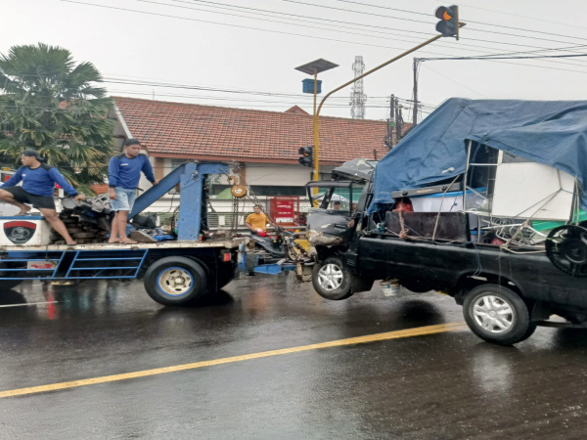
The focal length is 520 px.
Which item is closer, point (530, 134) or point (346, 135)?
point (530, 134)

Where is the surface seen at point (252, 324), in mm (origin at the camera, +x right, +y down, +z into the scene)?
(-520, 1336, 6692)

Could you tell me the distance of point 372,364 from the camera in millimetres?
5009

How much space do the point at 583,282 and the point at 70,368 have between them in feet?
16.1

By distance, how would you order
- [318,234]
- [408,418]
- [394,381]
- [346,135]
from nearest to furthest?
[408,418] → [394,381] → [318,234] → [346,135]

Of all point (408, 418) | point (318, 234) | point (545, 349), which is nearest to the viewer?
point (408, 418)

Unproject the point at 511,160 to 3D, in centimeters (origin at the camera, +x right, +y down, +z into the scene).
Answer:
(238, -65, 566)

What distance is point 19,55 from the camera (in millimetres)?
15129

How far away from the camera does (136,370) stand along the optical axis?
496 cm

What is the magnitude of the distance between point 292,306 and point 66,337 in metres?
3.11

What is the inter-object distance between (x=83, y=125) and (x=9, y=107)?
1.98m

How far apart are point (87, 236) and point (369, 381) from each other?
18.4ft

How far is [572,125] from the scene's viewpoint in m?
5.32

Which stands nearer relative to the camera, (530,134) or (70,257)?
(530,134)

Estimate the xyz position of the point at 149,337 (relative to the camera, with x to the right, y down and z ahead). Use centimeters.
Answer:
(-169, 138, 614)

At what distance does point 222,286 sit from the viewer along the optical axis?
8.98 meters

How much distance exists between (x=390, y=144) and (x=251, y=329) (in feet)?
50.6

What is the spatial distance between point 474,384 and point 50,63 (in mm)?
15192

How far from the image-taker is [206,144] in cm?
1927

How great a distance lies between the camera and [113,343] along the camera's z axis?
5.92 meters

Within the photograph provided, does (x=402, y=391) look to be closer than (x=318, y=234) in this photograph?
Yes

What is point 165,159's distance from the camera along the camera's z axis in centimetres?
1863

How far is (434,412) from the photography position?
390 centimetres
